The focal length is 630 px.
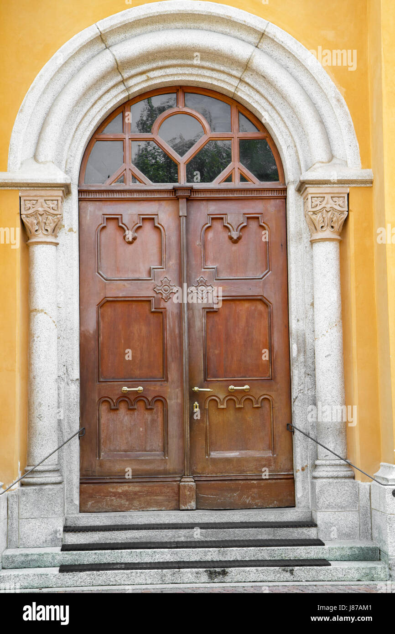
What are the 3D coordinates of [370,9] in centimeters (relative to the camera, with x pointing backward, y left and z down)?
(-543, -149, -265)

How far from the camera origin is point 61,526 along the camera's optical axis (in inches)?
200

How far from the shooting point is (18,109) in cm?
532

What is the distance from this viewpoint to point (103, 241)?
5629 millimetres

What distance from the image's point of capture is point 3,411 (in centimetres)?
509

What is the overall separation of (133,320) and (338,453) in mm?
2099

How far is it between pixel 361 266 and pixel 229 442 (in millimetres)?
1907

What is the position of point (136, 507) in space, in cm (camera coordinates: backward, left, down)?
(-544, 53, 165)

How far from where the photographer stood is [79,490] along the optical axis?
541 centimetres

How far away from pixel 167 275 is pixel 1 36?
2.47 m

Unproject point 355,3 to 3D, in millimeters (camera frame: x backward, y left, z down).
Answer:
(-5535, -1385, -2756)

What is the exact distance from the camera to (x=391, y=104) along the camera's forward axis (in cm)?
512

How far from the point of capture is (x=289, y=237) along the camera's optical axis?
5.64 m

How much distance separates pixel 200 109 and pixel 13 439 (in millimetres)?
3351

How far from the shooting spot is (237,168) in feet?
18.8

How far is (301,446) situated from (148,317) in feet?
5.74

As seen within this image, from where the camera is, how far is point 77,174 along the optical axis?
5539 millimetres

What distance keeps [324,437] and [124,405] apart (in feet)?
5.73
